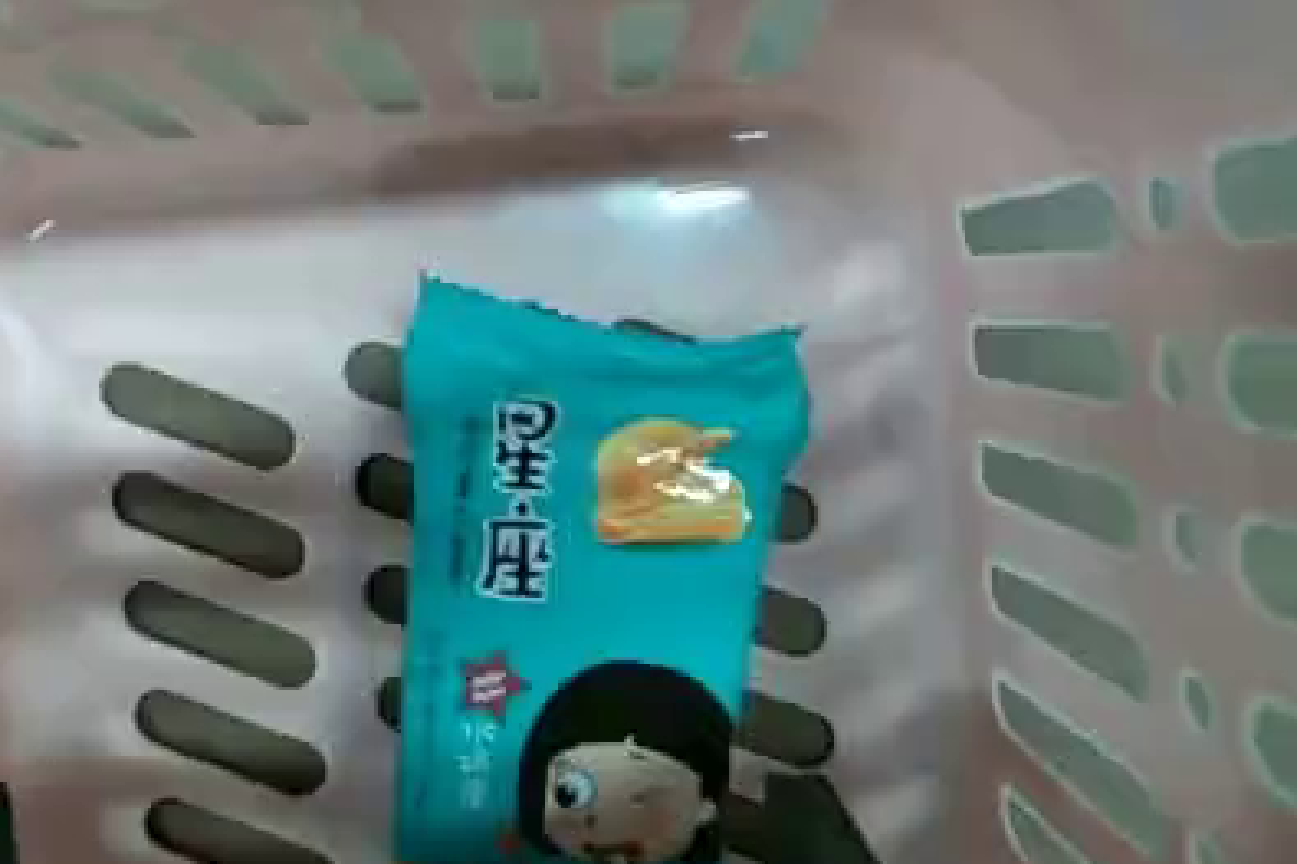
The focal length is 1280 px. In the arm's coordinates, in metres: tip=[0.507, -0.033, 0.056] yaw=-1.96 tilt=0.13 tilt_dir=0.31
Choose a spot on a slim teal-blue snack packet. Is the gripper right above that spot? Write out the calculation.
Slim teal-blue snack packet: pixel (579, 711)
Spot straight below the gripper: (416, 744)
Error right in the picture ~ 0.022 m
Error up in the picture ~ 0.005 m
Picture right, in the arm's axes = (cos(yaw), sin(yaw)) = (cos(-1.96), sin(-1.96)) = (-0.379, -0.925)
Picture up, in the arm's axes = (-sin(yaw), cos(yaw)) = (0.925, -0.379)
Move = error right * picture right + error up * picture up = 0.022 * (-0.379, -0.925) + 0.005 * (0.925, -0.379) = (-0.004, -0.022) m
Target = tip + move = (0.507, -0.033) + (-0.004, -0.022) = (0.503, -0.055) m
Length of the move = sqrt((-0.004)**2 + (-0.022)**2) = 0.022 m
Lined up (within 0.02 m)? 0.022 >= 0.02, so no
